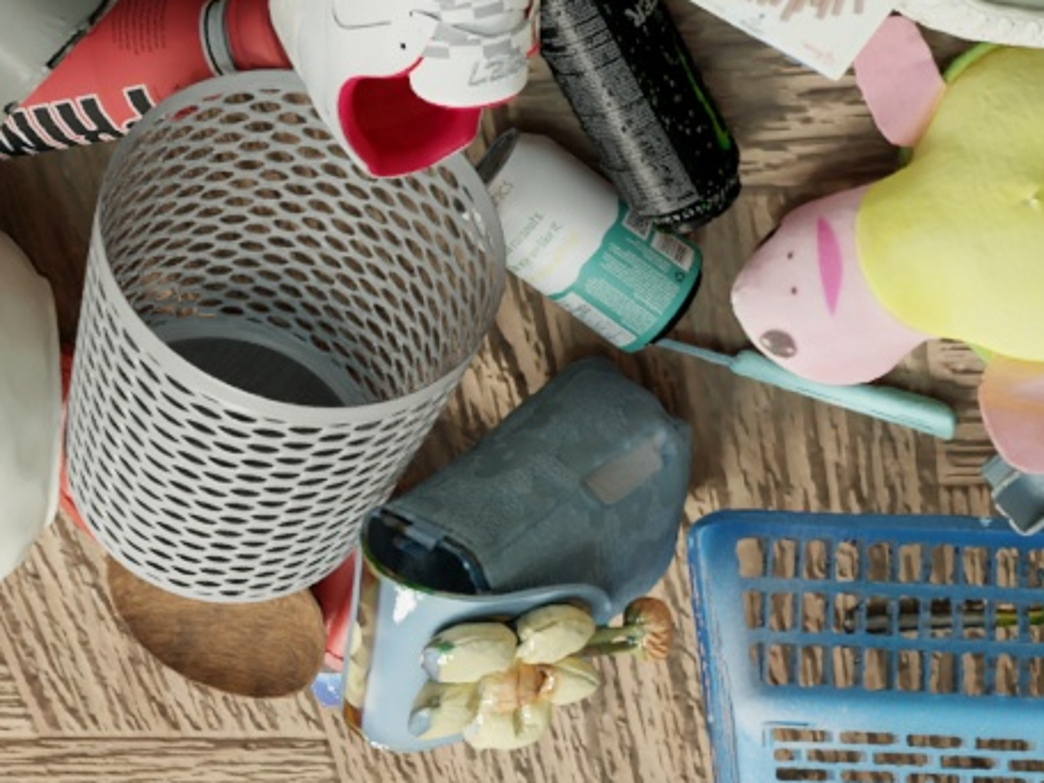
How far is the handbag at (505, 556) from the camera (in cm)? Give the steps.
Edges: (343, 693), (689, 431)
Actual size across the view ≈ 18.5 cm
Apparent size = √((689 - 343)² + (693 - 431)²) = 434 px
Focal length ≈ 2100 px
Depth = focal length · actual size / apparent size = 2100 · 18.5 / 434 = 89.5 cm
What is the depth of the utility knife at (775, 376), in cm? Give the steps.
Edges: (663, 338), (956, 429)
Actual size across the view ≈ 13.6 cm
Apparent size = √((956 - 663)² + (429 - 338)²) = 307 px
Depth = focal length · actual size / apparent size = 2100 · 13.6 / 307 = 93.0 cm
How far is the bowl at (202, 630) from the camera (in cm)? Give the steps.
Edges: (110, 601), (325, 637)
Actual size across the view ≈ 10.0 cm
Apparent size = √((325 - 110)² + (637 - 601)²) = 218 px
Depth = focal length · actual size / apparent size = 2100 · 10.0 / 218 = 96.3 cm
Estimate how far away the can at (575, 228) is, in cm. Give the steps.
Edges: (477, 163), (679, 315)
Actual size across the view ≈ 10.7 cm
Apparent size = √((679 - 477)² + (315 - 163)²) = 253 px
Depth = focal length · actual size / apparent size = 2100 · 10.7 / 253 = 88.8 cm
